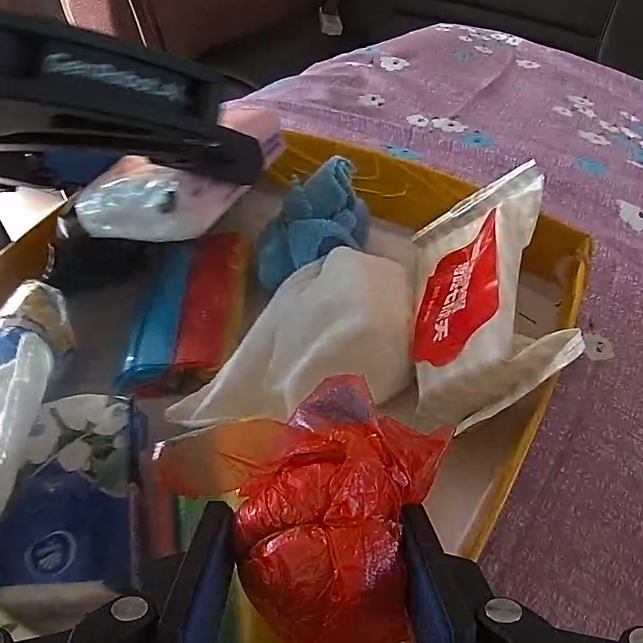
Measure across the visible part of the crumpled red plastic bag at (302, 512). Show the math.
Physical span ~ 3.7 cm
Endpoints: (240, 500), (400, 532)
Span in the image = sqrt((400 - 240)**2 + (532 - 500)**2) = 163 px
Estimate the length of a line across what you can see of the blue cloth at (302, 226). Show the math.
Physical span ~ 4.9 cm
Endpoints: (254, 252), (357, 197)
Span in the image = sqrt((357 - 254)**2 + (252 - 197)**2) = 117 px
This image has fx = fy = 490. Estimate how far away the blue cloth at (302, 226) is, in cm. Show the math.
Distance = focal length * physical span / span in the image = 490 * 4.9 / 117 = 20.5 cm
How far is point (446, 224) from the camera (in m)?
0.212
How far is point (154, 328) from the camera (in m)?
0.187
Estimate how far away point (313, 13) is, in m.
1.254
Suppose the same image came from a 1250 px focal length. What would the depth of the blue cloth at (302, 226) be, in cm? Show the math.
Distance = focal length * physical span / span in the image = 1250 * 4.9 / 117 = 52.4 cm
